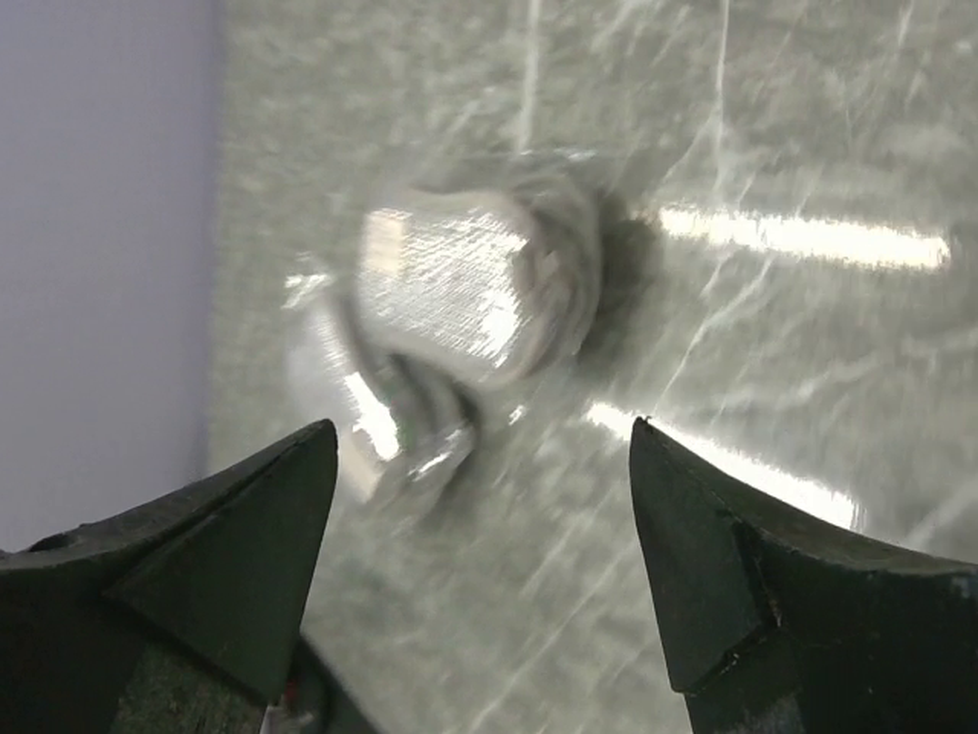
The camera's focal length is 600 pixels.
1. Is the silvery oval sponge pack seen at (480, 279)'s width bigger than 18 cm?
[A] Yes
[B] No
[B]
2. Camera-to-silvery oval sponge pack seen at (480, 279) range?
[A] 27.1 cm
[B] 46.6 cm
[A]
